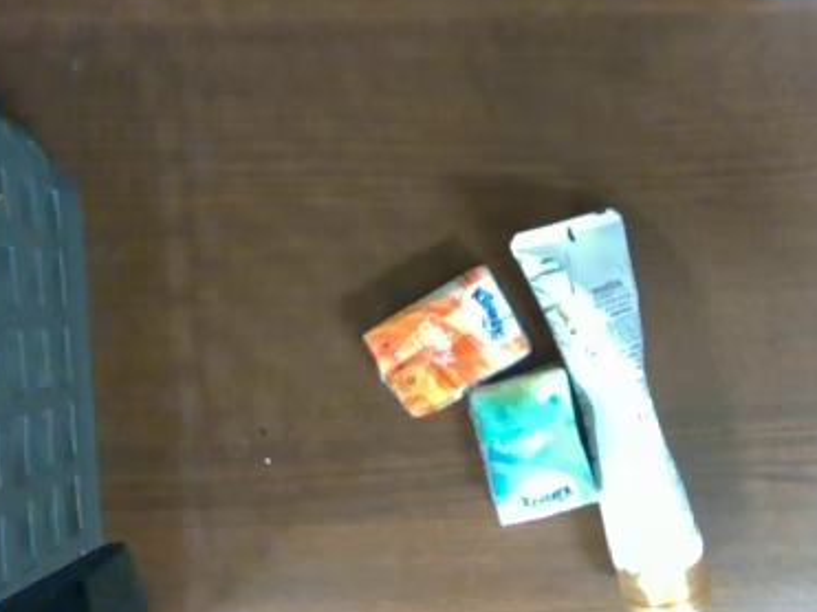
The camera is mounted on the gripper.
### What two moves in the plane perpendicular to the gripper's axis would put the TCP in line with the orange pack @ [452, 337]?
The gripper should go 2.6 centimeters left and 9.7 centimeters down.

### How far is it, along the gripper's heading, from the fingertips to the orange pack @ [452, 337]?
Approximately 26.2 centimeters.

